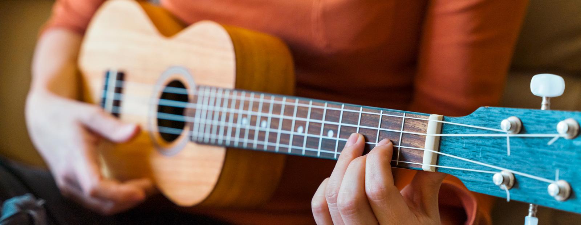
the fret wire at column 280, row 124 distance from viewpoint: 411 mm
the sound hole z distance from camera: 517 mm
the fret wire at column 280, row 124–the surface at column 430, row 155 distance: 128 mm
